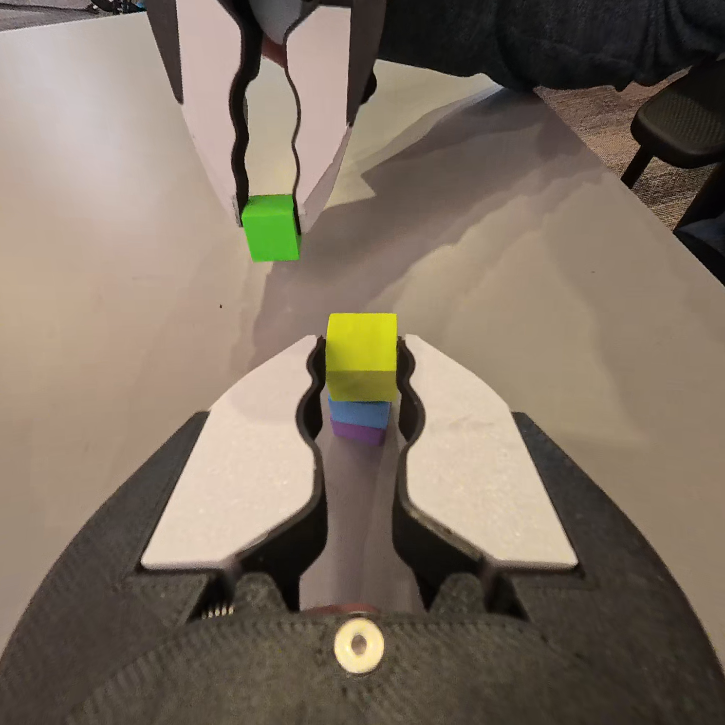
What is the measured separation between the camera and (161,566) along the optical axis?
0.200ft

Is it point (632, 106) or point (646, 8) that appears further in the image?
point (632, 106)

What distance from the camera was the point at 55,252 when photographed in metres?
0.272

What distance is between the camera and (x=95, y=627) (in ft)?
0.174

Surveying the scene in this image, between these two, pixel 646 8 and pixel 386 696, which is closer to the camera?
pixel 386 696

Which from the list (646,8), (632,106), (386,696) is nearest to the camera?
(386,696)

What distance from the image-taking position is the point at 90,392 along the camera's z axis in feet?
0.716

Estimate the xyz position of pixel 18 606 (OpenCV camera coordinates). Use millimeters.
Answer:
(-148, 105, 166)

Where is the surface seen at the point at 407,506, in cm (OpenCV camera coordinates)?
(0.8, 2.6, 7.0)

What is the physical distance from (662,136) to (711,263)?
118 millimetres

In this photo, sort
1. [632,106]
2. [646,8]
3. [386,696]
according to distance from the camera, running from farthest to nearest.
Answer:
[632,106]
[646,8]
[386,696]

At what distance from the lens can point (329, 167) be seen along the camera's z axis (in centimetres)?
19.0

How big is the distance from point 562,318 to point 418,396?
0.600 ft

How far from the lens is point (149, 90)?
379 mm

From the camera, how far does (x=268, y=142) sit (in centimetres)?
33.4

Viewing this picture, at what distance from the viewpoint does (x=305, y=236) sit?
27.8 centimetres

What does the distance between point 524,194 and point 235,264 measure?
21.7 centimetres

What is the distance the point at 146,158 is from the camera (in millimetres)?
325

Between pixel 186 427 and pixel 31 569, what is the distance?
159mm

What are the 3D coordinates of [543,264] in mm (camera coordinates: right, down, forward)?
(121, -65, 263)

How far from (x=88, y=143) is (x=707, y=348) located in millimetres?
478

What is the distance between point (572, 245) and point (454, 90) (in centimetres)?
20.9
